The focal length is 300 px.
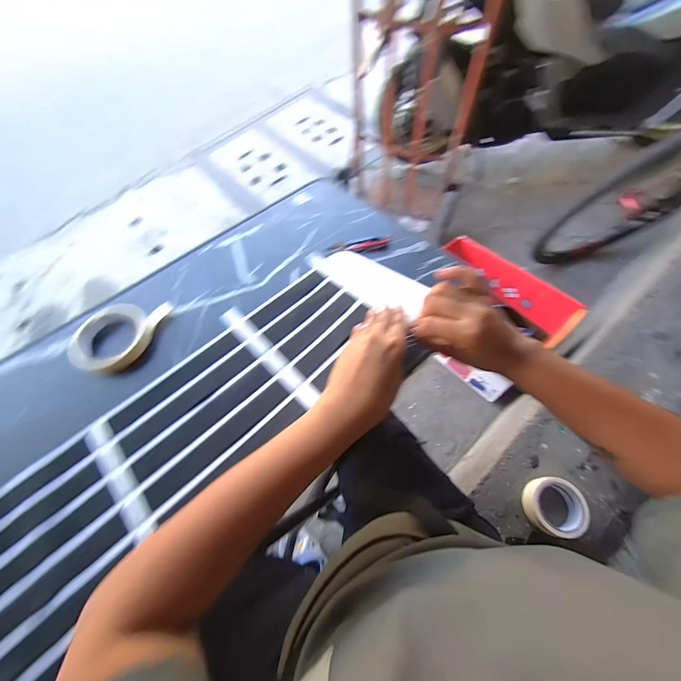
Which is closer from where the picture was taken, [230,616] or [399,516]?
[399,516]

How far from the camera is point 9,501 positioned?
1.049 ft

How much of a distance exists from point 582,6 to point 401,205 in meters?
0.943

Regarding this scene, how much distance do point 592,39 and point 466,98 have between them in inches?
29.90

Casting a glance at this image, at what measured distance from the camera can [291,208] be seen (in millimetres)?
534

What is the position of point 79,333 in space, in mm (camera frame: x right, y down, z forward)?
(-347, -9, 399)

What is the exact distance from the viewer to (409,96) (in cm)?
135.9

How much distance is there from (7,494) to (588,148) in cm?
237.7

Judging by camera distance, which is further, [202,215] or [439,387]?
[202,215]

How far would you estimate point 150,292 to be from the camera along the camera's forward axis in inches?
17.25

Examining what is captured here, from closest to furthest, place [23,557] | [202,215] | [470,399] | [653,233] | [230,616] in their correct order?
[23,557]
[230,616]
[470,399]
[653,233]
[202,215]

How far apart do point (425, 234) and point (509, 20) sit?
2.507ft

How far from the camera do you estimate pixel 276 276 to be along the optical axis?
1.532ft

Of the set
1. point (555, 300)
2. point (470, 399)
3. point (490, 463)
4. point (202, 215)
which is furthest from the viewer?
point (202, 215)

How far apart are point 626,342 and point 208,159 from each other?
2123 millimetres

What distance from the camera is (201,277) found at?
467 mm

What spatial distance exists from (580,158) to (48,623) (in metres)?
2.400

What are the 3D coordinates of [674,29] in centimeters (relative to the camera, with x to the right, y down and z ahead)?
(124.2, -115.6, 111.2)

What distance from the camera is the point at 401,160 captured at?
136.7cm

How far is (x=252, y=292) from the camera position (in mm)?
451

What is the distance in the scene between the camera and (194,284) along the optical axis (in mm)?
460

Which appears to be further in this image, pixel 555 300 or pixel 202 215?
pixel 202 215

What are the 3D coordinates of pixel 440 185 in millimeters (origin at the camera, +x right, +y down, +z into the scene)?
(468, -729, 1407)
